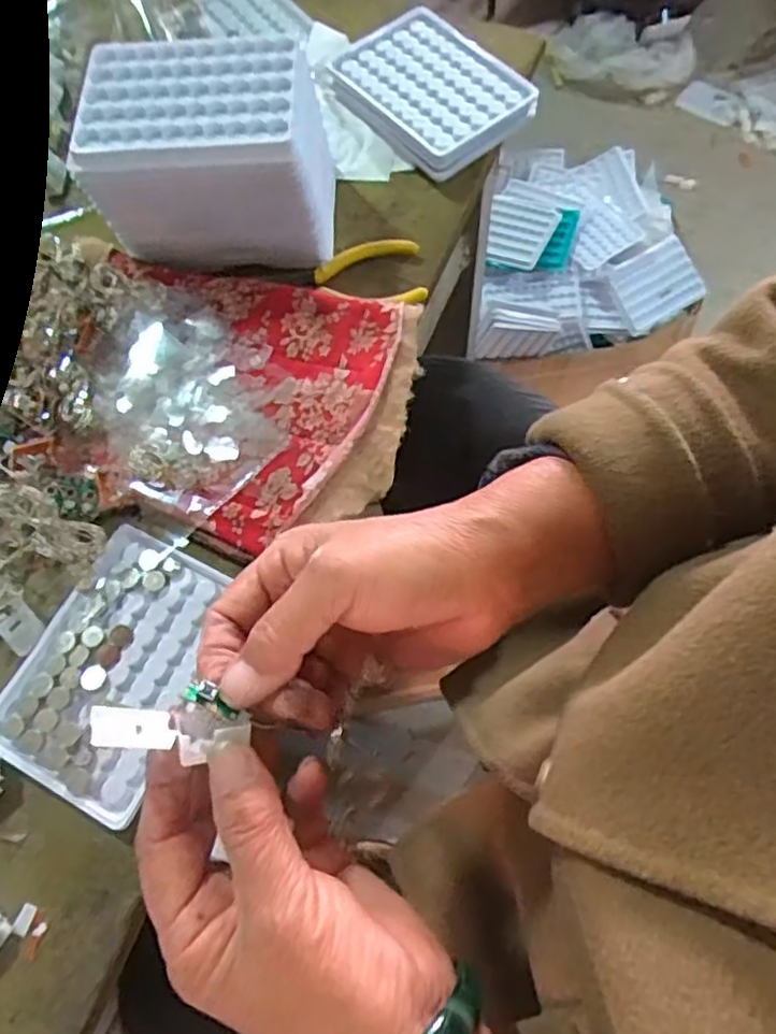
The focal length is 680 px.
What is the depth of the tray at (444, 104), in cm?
48.6
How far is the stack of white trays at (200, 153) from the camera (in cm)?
41.8
